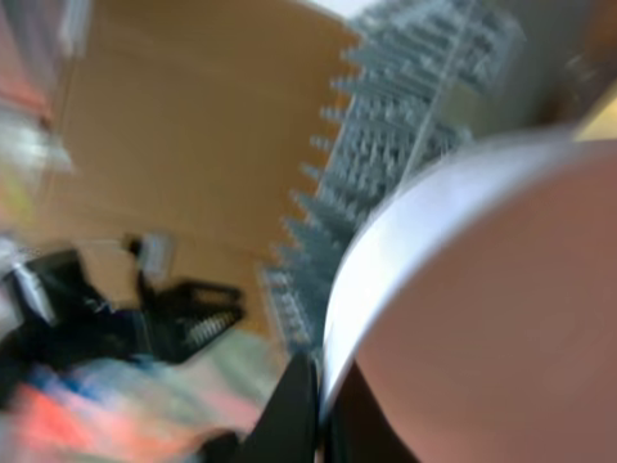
In the actual world, point 458,323 is how far from point 379,138? (in cm) Reply in plain English.
The distance from point 458,323 to point 379,138 is 53.5cm.
In three-dimensional space, how far apart are point 289,414 and point 485,99? (in cm) Reply in plain English.
Measured in 3D, the distance from point 289,414 to point 485,99 is 35.2cm.
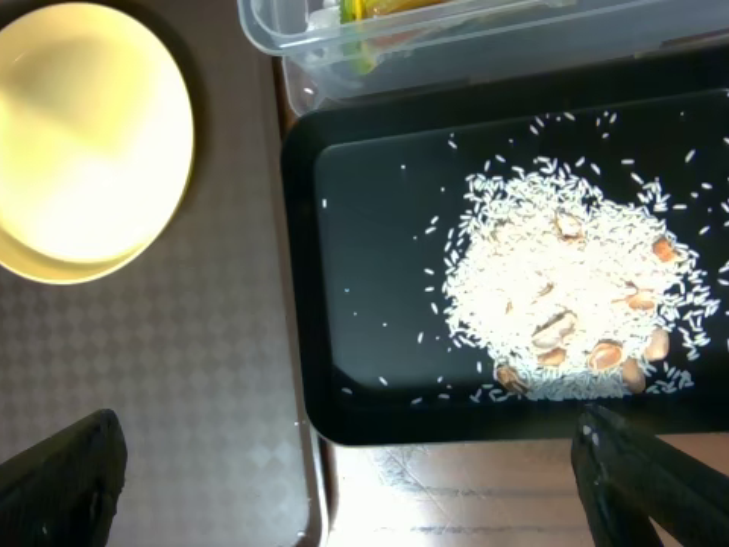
In the actual world, point 456,177 is how far from point 541,268? (in cm) Reply in plain English.
The distance from point 456,177 to point 541,268 is 7.2cm.
In three-dimensional space, how far apart are point 404,257 and point 2,46? (in cm) Reply in plain English.
Measured in 3D, the distance from point 404,257 to point 2,46 is 31.2cm.
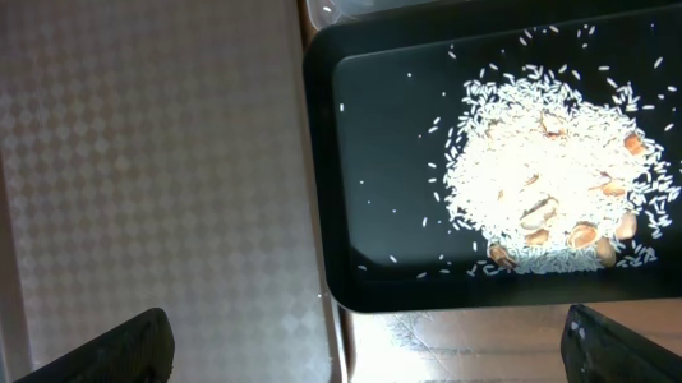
In the actual world, point 123,41 is how far from point 339,63? (in cm) Reply in plain English.
The distance from point 123,41 to point 339,63 is 18.1cm.
In three-dimensional space, how far apart are point 243,104 and point 542,100? (in cm) Reply in plain English.
Measured in 3D, the distance from point 243,104 to point 542,100 is 21.4cm.
